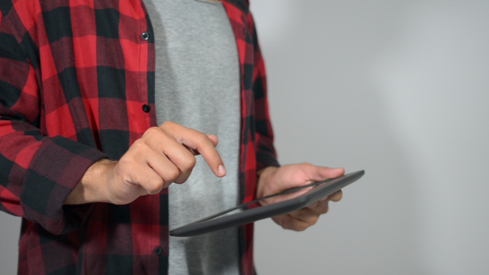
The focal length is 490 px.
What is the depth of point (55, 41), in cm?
75.7
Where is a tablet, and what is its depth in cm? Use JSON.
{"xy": [268, 206], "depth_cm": 55.9}
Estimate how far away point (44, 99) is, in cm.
75.1
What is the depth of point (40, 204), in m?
0.653
